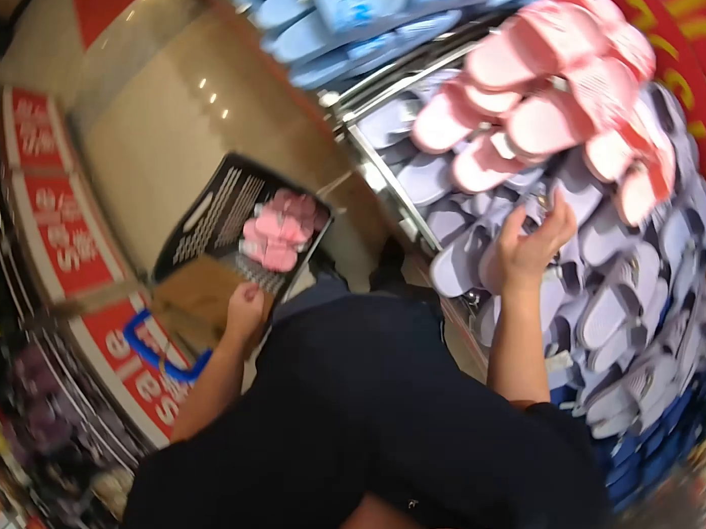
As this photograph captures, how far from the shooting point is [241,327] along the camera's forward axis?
519 mm

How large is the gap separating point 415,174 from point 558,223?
27.1 cm

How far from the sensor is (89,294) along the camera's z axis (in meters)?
0.989

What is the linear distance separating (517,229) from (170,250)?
2.843ft

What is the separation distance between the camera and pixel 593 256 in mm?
448

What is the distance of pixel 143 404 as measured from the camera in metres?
0.947

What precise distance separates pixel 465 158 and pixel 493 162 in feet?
0.154

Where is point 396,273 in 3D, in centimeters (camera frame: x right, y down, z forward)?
(17.7, 3.7, 125.8)

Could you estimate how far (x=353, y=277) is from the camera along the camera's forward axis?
135.6cm

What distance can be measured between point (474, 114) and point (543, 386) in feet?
1.382

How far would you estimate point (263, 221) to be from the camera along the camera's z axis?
120.1 cm

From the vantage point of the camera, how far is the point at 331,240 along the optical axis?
1.468 meters

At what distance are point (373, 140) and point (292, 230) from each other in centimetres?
71.6

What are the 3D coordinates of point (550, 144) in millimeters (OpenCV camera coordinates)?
(281, -168, 352)

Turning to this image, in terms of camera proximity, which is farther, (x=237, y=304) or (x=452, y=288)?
(x=237, y=304)

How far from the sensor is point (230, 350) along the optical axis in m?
0.480

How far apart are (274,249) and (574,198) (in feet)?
3.557

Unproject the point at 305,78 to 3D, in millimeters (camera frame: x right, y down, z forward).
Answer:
(-75, -306, 442)

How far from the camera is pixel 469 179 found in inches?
17.92
